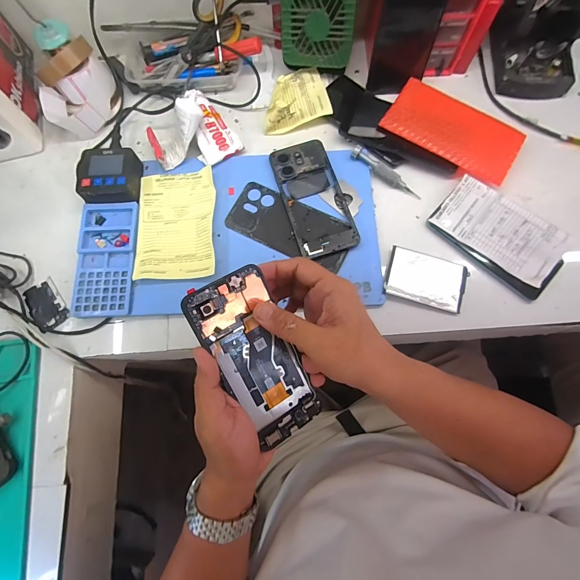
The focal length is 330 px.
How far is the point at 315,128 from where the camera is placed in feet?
1.579

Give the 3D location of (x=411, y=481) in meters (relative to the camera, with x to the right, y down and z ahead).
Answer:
(0.128, 0.201, 0.348)

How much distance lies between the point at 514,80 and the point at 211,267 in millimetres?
493

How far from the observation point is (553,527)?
25.3 centimetres

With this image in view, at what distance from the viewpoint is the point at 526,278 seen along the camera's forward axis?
1.319 feet

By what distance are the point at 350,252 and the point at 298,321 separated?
0.609 feet

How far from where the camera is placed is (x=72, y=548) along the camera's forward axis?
369 mm

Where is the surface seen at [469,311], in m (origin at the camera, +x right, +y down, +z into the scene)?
(0.217, 0.026, 0.402)

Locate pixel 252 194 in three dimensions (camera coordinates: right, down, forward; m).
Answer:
(-0.051, -0.129, 0.447)

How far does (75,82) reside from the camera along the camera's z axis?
1.488ft

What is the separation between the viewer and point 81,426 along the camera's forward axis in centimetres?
39.6

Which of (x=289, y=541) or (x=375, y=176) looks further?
(x=375, y=176)

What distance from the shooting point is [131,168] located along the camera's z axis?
1.429 ft

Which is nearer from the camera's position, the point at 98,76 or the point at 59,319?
the point at 59,319

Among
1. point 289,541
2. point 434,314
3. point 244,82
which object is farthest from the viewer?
point 244,82

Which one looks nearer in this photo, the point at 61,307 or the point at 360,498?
the point at 360,498

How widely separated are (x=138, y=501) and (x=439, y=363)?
945mm

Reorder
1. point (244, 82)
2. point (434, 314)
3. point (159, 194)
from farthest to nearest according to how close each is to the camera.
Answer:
point (244, 82)
point (159, 194)
point (434, 314)

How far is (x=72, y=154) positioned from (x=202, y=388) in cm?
42.4

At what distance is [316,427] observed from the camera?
529 millimetres

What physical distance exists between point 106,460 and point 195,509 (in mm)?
221

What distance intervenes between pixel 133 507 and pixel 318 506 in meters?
0.887

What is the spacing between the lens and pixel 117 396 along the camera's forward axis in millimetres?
480
